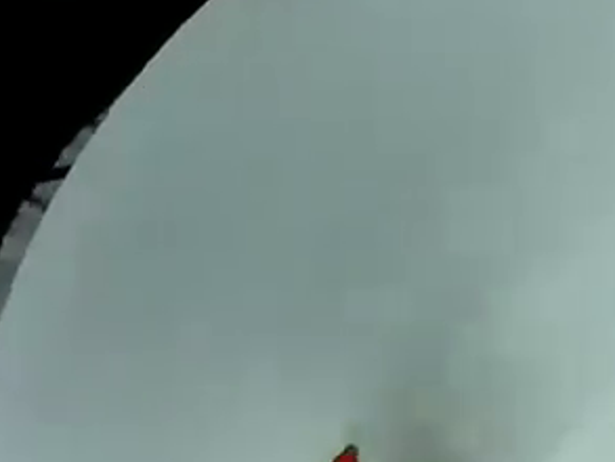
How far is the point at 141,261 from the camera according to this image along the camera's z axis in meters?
0.14

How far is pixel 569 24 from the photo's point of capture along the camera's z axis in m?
0.10

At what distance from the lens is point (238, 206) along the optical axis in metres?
0.13

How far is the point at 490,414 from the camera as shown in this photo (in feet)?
0.35

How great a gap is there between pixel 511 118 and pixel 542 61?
2.0 cm

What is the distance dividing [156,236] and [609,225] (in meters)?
0.14

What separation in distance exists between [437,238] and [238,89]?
75mm

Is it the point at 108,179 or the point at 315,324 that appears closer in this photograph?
the point at 315,324

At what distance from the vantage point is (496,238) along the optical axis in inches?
4.28

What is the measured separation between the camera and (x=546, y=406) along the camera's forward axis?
4.06 inches

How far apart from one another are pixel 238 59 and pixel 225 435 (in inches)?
4.58

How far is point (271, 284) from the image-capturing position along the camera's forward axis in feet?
0.41

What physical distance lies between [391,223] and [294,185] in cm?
2.9

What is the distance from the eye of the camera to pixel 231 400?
130mm

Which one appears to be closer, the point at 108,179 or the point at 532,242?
the point at 532,242

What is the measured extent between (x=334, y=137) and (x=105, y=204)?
0.08m

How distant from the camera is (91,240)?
147 millimetres

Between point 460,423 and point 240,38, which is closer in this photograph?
point 460,423

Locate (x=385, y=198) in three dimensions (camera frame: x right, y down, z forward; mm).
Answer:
(20, -9, 118)

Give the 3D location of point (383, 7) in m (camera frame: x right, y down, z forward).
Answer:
(0.017, -0.067, 0.120)

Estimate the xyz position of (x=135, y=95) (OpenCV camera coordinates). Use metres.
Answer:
(-0.062, -0.048, 0.143)
